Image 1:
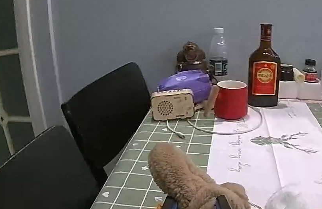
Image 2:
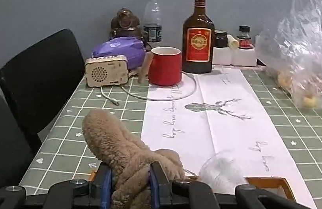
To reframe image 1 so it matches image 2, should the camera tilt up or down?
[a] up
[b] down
b
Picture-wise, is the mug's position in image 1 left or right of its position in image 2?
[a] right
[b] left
a
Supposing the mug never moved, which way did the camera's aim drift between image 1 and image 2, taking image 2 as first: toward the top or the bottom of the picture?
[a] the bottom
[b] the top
b
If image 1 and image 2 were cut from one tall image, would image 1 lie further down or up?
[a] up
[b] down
a
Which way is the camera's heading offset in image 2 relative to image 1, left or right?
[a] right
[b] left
a
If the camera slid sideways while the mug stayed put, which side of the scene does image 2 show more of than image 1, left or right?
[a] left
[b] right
b
